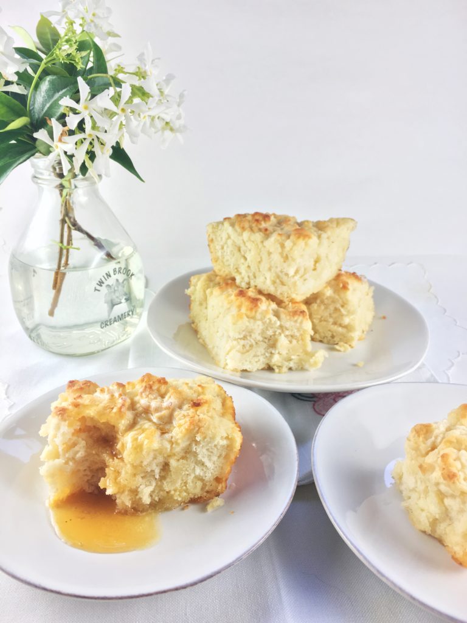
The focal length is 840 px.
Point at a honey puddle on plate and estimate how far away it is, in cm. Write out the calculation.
Location: (103, 525)
Edges: (51, 514), (159, 536)
Size in the image = √((159 − 51)² + (536 − 514)²) = 110 px
Physical size ≈ 5.0 cm
Distance from the camera = focal length × physical size ÷ size in the image = 840 × 5.0 ÷ 110 = 38.2 cm
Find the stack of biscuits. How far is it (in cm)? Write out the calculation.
Location: (278, 292)
Edges: (190, 304), (366, 281)
Size in the image = √((366 − 190)² + (304 − 281)²) = 177 px
Physical size ≈ 11.0 cm
Distance from the camera = focal length × physical size ÷ size in the image = 840 × 11.0 ÷ 177 = 52.2 cm
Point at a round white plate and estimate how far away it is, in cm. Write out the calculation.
Location: (334, 372)
Edges: (152, 335), (424, 355)
Size in the image = √((424 − 152)² + (355 − 335)²) = 273 px
Physical size ≈ 16.8 cm
Distance from the camera = focal length × physical size ÷ size in the image = 840 × 16.8 ÷ 273 = 51.7 cm
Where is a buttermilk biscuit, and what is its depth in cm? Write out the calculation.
Location: (141, 441)
Edges: (46, 446), (240, 437)
Size in the image = √((240 − 46)² + (446 − 437)²) = 194 px
Physical size ≈ 9.2 cm
Distance from the camera = focal length × physical size ÷ size in the image = 840 × 9.2 ÷ 194 = 39.8 cm
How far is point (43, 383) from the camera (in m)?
0.504
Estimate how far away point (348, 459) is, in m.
0.403
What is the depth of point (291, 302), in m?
0.517
